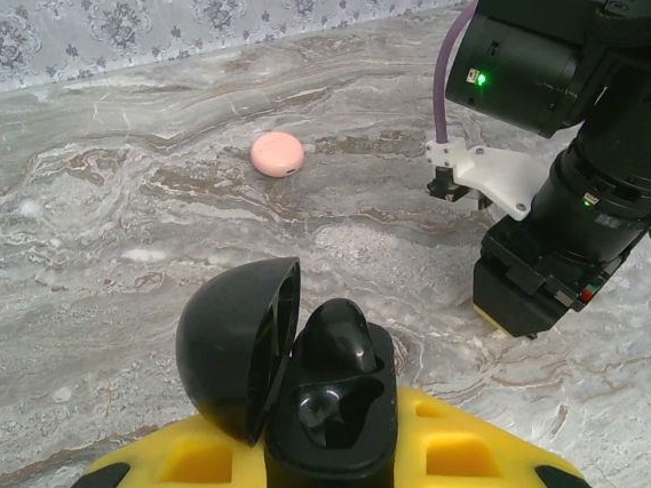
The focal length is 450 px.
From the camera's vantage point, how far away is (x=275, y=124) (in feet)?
1.526

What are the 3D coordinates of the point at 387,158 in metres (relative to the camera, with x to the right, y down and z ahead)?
(0.061, -0.085, 0.449)

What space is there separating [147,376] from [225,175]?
0.638 ft

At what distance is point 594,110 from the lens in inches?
8.55

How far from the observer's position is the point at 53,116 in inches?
17.38

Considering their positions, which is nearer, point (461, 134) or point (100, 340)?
point (100, 340)

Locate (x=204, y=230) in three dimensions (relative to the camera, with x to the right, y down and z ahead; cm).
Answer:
(-10.0, -1.1, 37.1)

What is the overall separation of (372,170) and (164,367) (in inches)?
10.09

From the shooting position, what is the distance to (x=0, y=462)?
253 mm

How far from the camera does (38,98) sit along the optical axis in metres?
0.455

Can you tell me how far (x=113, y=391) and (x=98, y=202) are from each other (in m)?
0.171

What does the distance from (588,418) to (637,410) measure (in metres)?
0.039

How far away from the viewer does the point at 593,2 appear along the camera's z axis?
0.186 meters

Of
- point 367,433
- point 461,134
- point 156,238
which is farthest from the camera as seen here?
point 461,134

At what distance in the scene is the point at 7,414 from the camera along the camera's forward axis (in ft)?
0.883

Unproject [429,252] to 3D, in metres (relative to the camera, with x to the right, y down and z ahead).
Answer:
(0.088, 0.007, 0.379)

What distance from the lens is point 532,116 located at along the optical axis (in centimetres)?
21.8

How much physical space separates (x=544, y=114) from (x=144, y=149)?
1.143 ft

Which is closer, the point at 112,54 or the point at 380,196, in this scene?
the point at 380,196

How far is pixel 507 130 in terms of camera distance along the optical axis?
495 mm

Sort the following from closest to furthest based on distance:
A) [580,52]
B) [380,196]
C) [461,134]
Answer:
1. [580,52]
2. [380,196]
3. [461,134]

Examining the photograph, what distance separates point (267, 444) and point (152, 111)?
1.507ft

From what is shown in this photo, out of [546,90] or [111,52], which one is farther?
[111,52]
